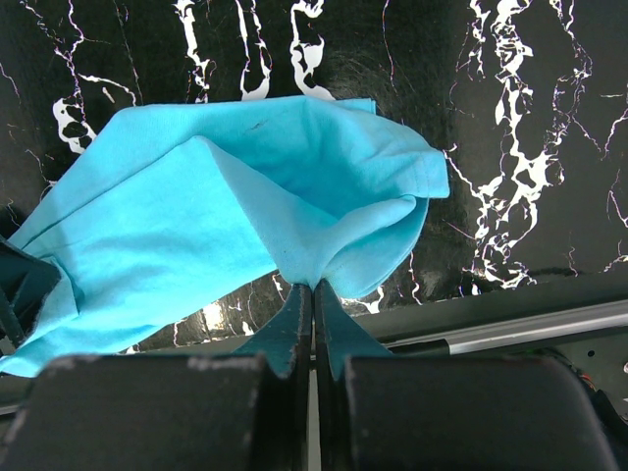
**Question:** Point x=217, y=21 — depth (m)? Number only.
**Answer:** 0.249

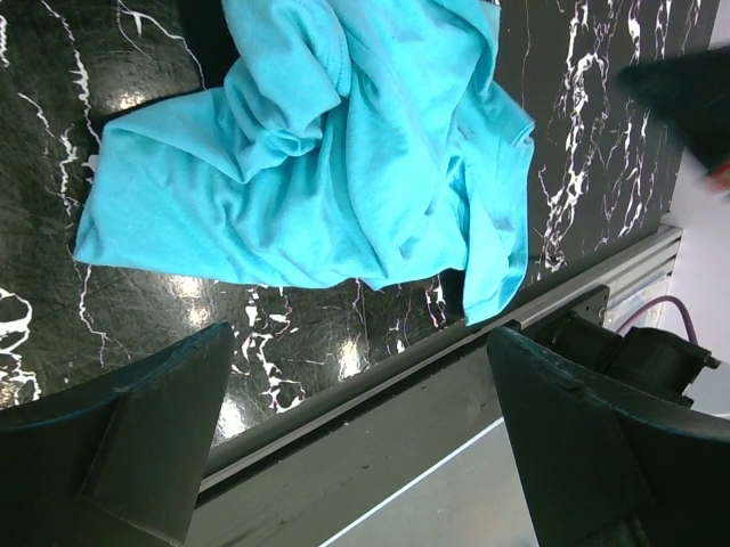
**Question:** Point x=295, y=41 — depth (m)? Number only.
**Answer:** 0.183

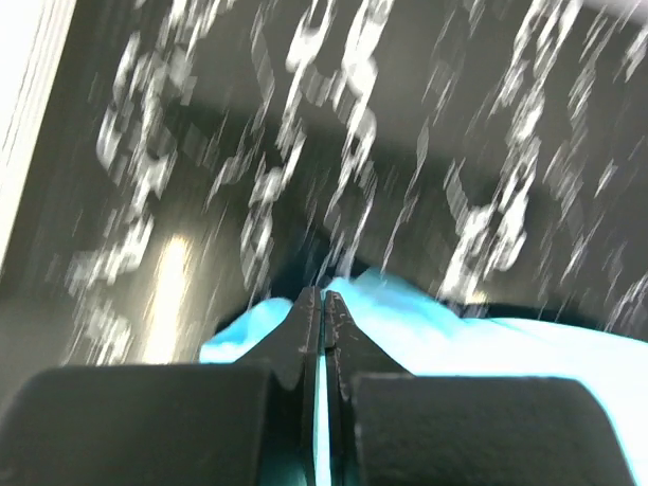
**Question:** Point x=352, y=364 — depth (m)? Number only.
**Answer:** 0.082

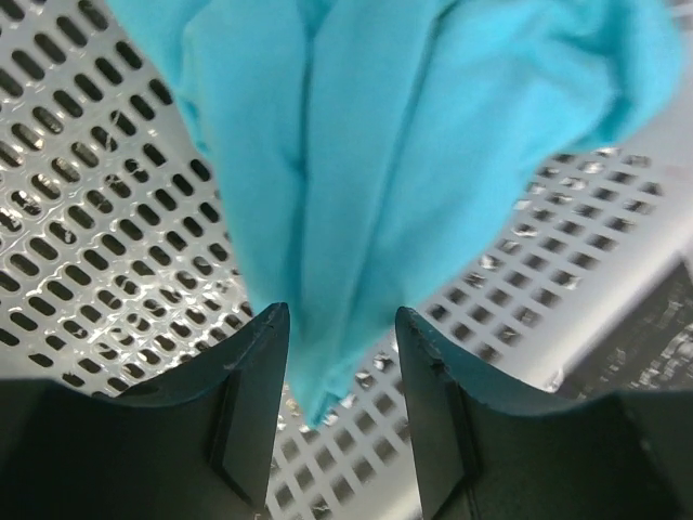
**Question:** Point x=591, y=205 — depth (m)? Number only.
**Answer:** 0.175

